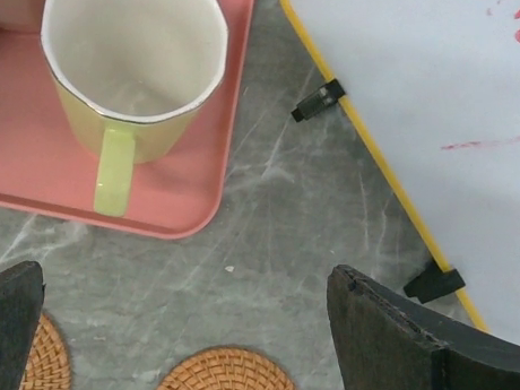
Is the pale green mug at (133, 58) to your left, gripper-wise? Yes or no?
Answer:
Yes.
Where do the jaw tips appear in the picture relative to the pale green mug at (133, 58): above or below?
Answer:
Below.
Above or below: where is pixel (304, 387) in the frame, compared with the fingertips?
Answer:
Below.
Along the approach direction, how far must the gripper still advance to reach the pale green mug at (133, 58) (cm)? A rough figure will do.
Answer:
18 centimetres.
